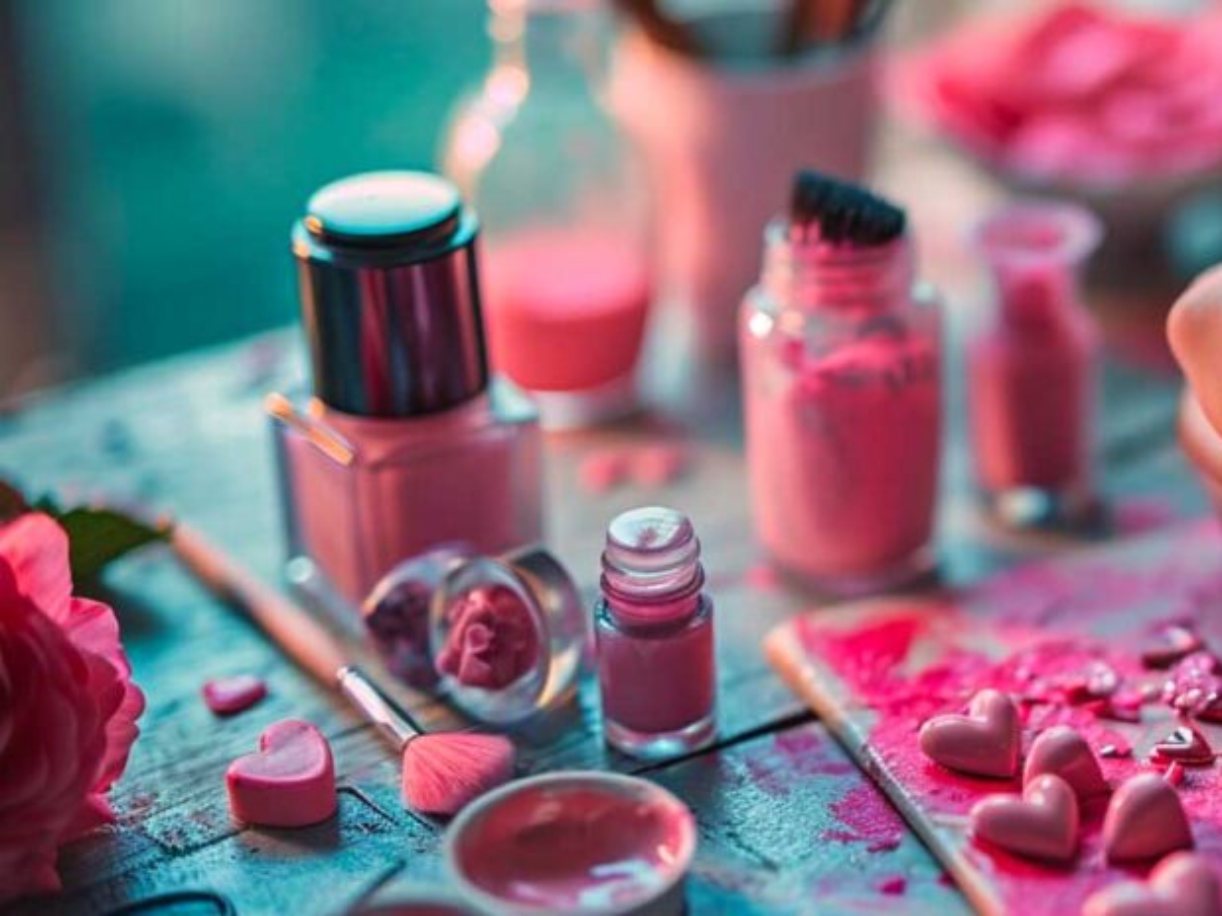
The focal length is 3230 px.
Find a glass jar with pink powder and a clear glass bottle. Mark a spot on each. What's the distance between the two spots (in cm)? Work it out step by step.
Glass jar with pink powder: at (841, 407), depth ≈ 60.7 cm
Clear glass bottle: at (397, 395), depth ≈ 59.0 cm
Offset in the image plane ≈ 8.0 cm
Depth offset = 60.7 - 59.0 = 1.7 cm
Straight-line distance = √(offset in the image plane² + depth offset²) = √(8.0² + 1.7²) = 8.2 cm
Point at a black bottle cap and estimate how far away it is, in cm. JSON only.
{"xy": [391, 295], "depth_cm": 57.7}
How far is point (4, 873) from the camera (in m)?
0.516
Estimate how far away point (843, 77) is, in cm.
68.9
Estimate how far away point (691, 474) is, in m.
0.667
